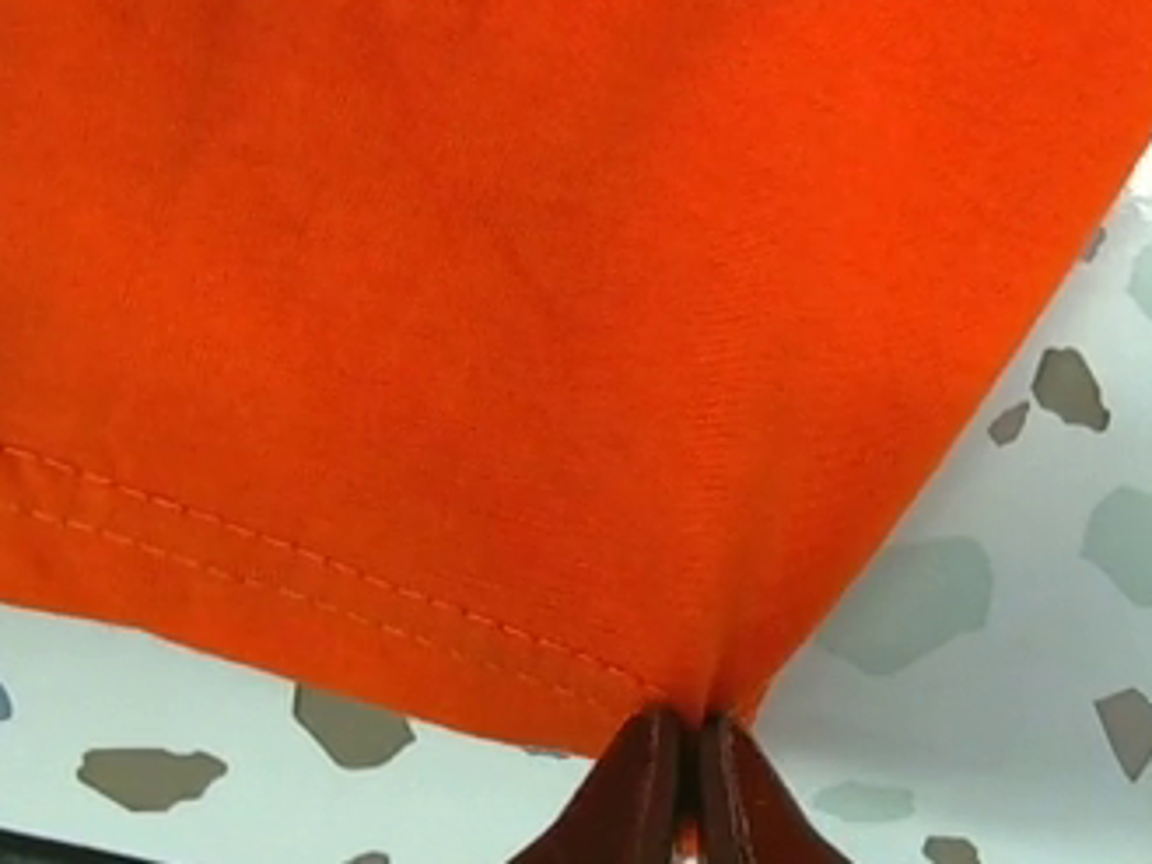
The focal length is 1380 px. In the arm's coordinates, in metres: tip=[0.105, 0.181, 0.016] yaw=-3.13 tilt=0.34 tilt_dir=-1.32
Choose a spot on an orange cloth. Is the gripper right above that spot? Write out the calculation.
Orange cloth: at (404, 215)
Going straight down, the gripper lands at: (692, 714)
Gap right in the picture ≈ -0.026 m
Gap up in the picture ≈ 0.055 m
Picture right, in the arm's axes = (cos(yaw), sin(yaw)) = (cos(-3.13), sin(-3.13)) = (-1.000, -0.012)
Picture up, in the arm's axes = (-sin(yaw), cos(yaw)) = (0.012, -1.000)
Move = gap right * picture right + gap up * picture up = -0.026 * (-1.000, -0.012) + 0.055 * (0.012, -1.000) = (0.027, -0.055) m
New position = tip + move = (0.105, 0.181) + (0.027, -0.055) = (0.132, 0.126) m
Length of the move = sqrt(0.027^2 + (-0.055)^2) = 0.061 m
Lined up (within 0.02 m)? 0.061 >= 0.02, so no
